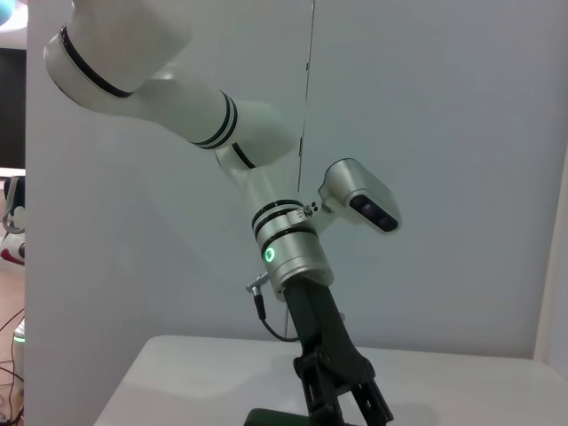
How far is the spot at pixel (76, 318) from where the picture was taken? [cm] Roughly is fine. It's 76 centimetres away.
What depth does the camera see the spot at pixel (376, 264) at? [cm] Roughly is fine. Maybe 76 centimetres.
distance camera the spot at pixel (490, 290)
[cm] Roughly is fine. 78 centimetres, roughly.
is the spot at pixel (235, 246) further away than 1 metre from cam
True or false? False.
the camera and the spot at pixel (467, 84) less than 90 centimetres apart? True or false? True.
